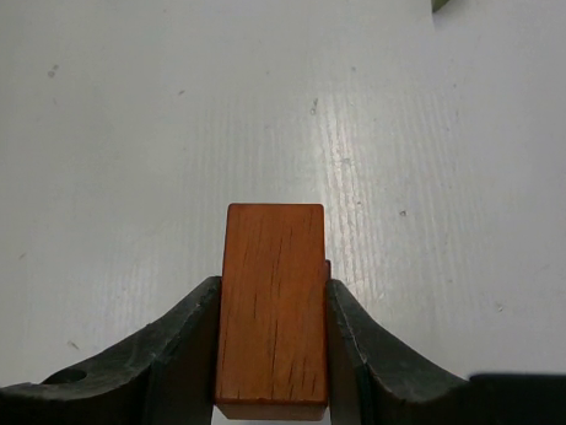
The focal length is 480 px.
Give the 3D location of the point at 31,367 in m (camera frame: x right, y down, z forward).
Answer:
(-0.127, 0.078, 0.241)

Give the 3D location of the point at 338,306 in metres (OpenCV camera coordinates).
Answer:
(0.013, 0.023, 0.115)

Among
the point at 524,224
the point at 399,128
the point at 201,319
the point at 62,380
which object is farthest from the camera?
the point at 399,128

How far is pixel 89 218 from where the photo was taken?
10.33 inches

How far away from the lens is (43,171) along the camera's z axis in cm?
27.5

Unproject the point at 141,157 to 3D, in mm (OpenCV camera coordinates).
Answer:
(-78, -30, 270)

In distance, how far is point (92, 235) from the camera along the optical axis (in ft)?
0.85

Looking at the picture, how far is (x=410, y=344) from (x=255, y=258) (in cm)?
11.8

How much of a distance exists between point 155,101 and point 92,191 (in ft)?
0.20

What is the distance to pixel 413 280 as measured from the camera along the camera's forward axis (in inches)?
9.15

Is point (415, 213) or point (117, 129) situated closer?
point (415, 213)

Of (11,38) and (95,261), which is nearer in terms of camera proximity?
(95,261)

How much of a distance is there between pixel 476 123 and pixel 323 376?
18.3cm

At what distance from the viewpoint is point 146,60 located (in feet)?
0.95

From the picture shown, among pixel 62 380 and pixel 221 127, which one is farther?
pixel 221 127

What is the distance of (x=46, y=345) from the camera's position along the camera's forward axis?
243 mm

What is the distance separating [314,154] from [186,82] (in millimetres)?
88

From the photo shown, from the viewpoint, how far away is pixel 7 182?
27.5cm

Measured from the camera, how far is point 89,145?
0.906 ft

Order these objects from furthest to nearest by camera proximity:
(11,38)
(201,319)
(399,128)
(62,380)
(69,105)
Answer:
(11,38), (69,105), (399,128), (201,319), (62,380)

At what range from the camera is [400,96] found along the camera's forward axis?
0.864 feet

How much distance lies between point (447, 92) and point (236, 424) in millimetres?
202

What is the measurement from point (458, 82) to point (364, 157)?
6.8 centimetres
